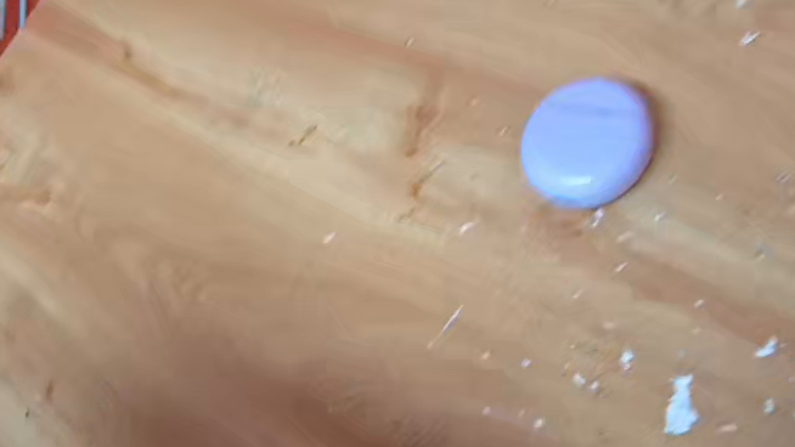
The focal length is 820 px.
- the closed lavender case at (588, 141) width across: 5 cm
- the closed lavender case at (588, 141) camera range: 31 cm
